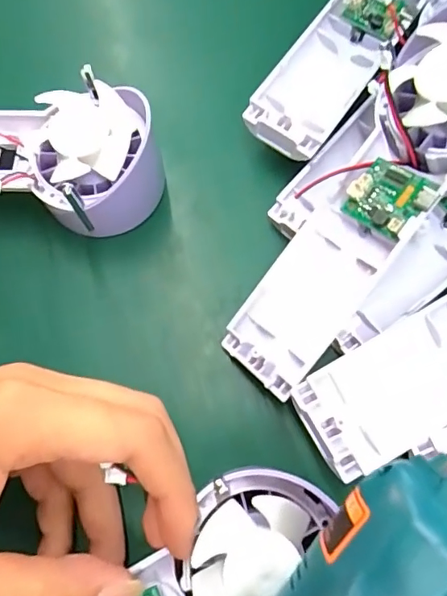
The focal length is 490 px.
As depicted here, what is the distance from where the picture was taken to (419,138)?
0.681 feet

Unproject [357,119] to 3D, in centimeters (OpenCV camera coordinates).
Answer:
(6.8, -9.1, 24.5)

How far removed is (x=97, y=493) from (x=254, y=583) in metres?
0.071

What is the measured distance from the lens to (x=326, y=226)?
0.724 feet

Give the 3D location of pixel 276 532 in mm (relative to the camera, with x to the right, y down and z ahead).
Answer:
(18, 79, 169)

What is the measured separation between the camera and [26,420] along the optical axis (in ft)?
0.490

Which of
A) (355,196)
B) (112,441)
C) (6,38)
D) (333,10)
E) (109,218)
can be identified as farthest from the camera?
(6,38)

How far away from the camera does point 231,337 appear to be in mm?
226

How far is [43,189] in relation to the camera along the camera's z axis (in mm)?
224

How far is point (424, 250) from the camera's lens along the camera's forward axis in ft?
0.771

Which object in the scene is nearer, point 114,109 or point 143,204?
point 114,109

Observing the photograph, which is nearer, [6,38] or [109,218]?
[109,218]

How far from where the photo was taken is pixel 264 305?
0.735 feet

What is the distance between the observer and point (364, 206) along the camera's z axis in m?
0.210

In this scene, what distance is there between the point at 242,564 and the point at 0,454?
8.5 centimetres

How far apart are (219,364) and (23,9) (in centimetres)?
94.6

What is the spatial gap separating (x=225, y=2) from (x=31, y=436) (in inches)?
41.05

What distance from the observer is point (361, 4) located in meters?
0.254

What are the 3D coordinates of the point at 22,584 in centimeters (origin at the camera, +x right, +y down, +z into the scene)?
(-6.0, 8.6, 15.1)

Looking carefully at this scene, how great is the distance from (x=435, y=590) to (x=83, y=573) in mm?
106

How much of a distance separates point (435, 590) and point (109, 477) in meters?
0.105

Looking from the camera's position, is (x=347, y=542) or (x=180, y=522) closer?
(x=347, y=542)

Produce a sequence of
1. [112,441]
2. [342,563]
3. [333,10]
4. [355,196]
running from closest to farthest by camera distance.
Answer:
1. [342,563]
2. [112,441]
3. [355,196]
4. [333,10]
